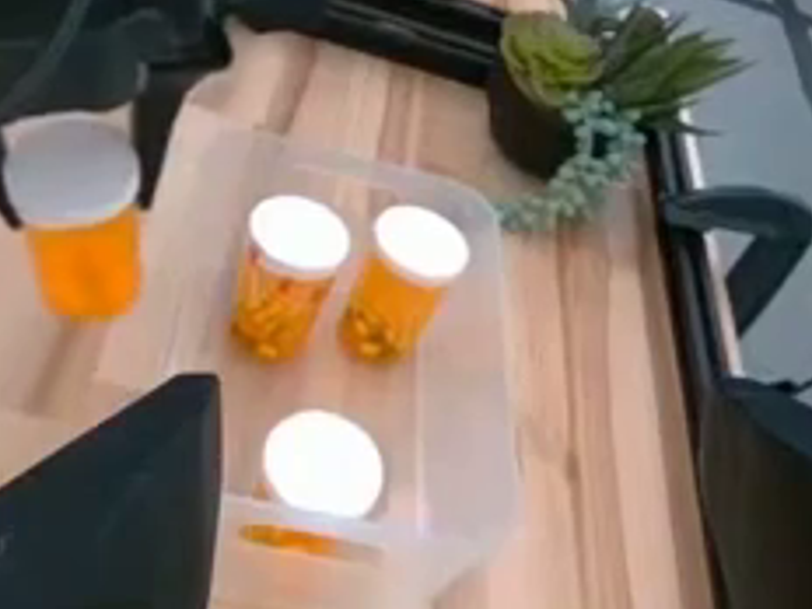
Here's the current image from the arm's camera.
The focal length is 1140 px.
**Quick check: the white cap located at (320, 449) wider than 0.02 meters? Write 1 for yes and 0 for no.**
1

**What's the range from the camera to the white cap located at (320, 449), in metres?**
0.420 meters.

